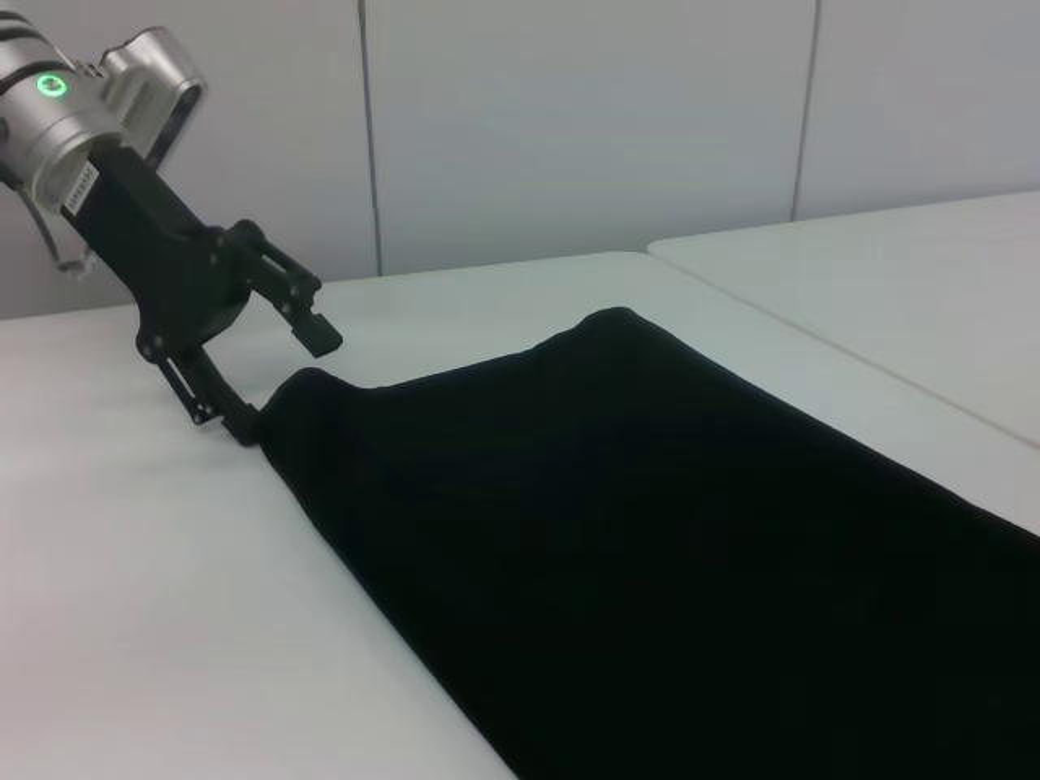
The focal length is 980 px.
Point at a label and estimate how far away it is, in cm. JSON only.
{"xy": [88, 177], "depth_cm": 47.7}
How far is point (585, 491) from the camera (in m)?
0.449
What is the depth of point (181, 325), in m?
0.481
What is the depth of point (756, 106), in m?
0.889
